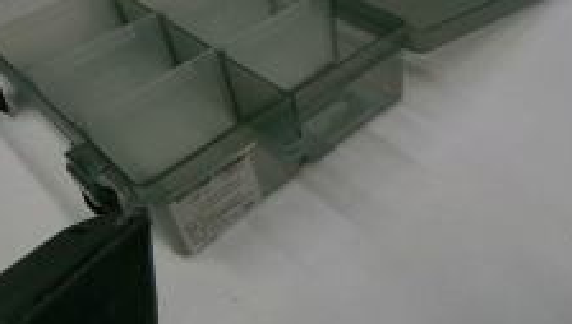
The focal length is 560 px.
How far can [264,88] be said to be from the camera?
227 millimetres

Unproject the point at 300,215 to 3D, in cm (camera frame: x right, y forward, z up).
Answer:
(0.6, 22.4, -2.2)

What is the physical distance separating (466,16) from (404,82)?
0.05 m

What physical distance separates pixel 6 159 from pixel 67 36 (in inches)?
2.68

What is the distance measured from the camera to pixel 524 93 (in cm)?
25.3

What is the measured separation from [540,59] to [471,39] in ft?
0.13

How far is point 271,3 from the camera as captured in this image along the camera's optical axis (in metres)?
0.31

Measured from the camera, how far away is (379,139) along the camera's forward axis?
0.25m

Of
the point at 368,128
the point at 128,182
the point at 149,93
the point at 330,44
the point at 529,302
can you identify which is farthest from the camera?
the point at 330,44

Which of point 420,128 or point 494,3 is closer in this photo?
point 420,128

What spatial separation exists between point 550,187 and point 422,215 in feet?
0.18

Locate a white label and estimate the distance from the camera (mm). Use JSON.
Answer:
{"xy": [213, 205], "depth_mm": 210}

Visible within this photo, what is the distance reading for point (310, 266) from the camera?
0.20 metres

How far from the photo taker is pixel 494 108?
0.817ft

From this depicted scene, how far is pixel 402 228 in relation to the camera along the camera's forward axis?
0.21 m

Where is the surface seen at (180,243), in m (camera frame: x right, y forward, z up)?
(-0.038, 0.213, -0.030)

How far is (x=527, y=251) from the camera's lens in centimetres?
19.1

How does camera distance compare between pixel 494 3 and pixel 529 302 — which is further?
pixel 494 3
